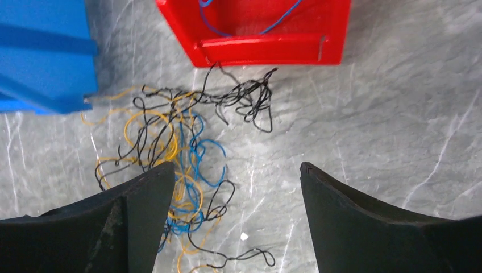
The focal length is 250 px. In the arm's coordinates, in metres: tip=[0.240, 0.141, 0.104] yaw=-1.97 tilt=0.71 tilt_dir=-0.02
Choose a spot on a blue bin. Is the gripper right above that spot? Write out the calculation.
Blue bin: at (47, 45)
Going straight down, the gripper lands at: (271, 134)
Gap right in the image: about -0.194 m
Gap up in the image: about 0.083 m
Image right, in the arm's axes = (cos(yaw), sin(yaw)) = (cos(-1.97), sin(-1.97)) = (-0.389, -0.921)
Image up, in the arm's axes = (-sin(yaw), cos(yaw)) = (0.921, -0.389)
Move = gap right * image right + gap up * image up = -0.194 * (-0.389, -0.921) + 0.083 * (0.921, -0.389) = (0.152, 0.146) m
Target = tip + move = (0.240, 0.141) + (0.152, 0.146) = (0.392, 0.287) m
Length of the move = sqrt(0.152^2 + 0.146^2) = 0.211 m
Lined up (within 0.02 m)? 0.211 >= 0.02, so no
